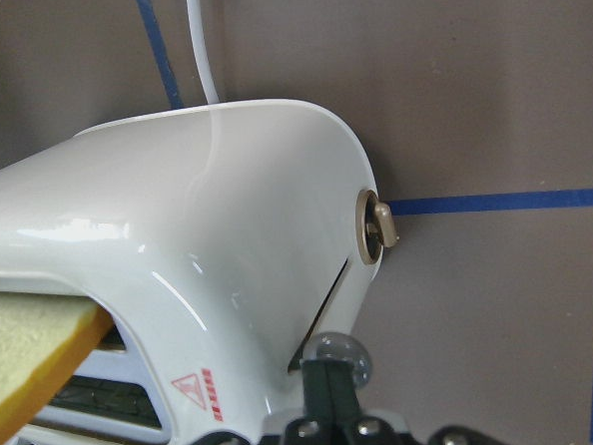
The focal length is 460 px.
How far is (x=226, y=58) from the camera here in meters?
0.27

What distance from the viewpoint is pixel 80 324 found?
0.17 m

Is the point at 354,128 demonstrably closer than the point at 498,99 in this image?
No

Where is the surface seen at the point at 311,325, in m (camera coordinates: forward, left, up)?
(0.176, -0.006, -0.039)

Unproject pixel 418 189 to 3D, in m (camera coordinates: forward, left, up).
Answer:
(0.270, -0.071, 0.019)

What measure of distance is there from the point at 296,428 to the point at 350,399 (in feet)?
0.07

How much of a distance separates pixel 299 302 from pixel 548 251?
166 millimetres

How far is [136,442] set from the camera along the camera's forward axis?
20.4 cm

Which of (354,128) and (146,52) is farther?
(146,52)

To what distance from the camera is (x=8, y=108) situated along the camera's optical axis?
1.169 ft

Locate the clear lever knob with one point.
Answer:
[340,356]

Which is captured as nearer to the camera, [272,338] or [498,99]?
[272,338]

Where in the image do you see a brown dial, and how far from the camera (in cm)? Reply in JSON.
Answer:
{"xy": [374, 228], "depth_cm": 23.5}

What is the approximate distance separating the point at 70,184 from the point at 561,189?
0.778 feet

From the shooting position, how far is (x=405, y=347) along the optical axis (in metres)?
0.33

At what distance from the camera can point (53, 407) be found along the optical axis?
0.22m

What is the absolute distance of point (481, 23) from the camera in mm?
221

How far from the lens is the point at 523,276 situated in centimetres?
27.2

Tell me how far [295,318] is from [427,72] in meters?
0.15
